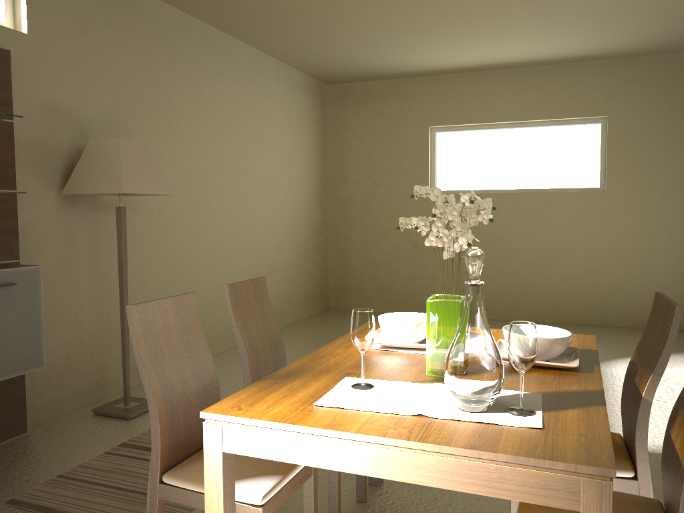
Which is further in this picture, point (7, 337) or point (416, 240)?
point (416, 240)

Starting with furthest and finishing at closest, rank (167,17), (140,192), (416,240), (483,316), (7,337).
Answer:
(416,240) > (167,17) > (140,192) > (7,337) > (483,316)

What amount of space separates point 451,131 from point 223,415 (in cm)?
636

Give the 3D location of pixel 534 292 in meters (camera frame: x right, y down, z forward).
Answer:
(2.28, 0.43, 7.03)

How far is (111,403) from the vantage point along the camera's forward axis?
402 centimetres

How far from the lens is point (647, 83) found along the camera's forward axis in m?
6.45

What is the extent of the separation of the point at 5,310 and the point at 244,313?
139 cm

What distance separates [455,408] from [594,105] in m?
6.06

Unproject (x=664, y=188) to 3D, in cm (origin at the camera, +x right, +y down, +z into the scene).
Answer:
(352, -74, 646)

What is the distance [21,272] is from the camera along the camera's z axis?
311 cm

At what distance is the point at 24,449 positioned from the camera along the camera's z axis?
331 cm

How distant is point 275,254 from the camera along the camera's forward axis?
6561mm

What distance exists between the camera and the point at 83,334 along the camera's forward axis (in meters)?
4.01

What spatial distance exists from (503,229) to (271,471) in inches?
225

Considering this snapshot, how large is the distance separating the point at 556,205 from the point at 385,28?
2.96m

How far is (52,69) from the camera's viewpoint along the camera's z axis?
3.73m

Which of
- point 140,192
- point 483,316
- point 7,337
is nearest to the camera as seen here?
point 483,316

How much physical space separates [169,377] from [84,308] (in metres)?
2.34

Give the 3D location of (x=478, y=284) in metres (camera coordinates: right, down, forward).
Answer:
(0.35, 0.07, 1.52)

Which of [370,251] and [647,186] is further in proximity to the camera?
[370,251]

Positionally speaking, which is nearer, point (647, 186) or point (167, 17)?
point (167, 17)

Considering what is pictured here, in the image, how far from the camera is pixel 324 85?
25.3 feet

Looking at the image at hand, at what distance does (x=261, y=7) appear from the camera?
4840 millimetres
